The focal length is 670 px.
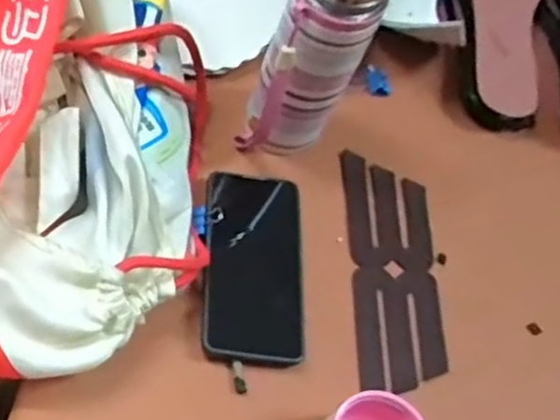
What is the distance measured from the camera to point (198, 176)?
586 mm

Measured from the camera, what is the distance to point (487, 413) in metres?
0.56

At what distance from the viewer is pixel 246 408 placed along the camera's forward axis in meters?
0.49

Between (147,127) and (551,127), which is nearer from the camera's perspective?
(147,127)

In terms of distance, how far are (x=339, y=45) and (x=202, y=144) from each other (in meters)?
0.14

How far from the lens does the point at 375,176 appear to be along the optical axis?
638mm

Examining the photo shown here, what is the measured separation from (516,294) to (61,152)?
1.241 ft

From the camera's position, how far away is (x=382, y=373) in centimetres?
54.0

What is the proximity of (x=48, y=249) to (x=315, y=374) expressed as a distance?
0.723 ft

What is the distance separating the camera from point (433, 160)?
64.8 centimetres

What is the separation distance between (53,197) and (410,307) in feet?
0.97

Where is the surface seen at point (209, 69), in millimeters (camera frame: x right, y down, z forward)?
(-69, -127, 639)

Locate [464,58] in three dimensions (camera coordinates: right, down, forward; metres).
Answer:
(0.159, -0.136, 0.714)

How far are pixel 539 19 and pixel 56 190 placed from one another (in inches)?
20.77

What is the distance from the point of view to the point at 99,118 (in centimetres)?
48.3

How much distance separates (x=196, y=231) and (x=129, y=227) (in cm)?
8.4

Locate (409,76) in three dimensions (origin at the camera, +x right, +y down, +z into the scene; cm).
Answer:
(10.9, -12.0, 70.0)

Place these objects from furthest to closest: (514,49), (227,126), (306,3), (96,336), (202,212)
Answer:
(514,49) → (227,126) → (202,212) → (306,3) → (96,336)

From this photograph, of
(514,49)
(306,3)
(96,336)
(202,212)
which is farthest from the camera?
(514,49)

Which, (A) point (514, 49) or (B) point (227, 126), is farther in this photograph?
(A) point (514, 49)

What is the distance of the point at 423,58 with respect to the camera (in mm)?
710

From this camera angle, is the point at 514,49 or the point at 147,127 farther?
the point at 514,49

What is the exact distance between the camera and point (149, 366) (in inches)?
19.24
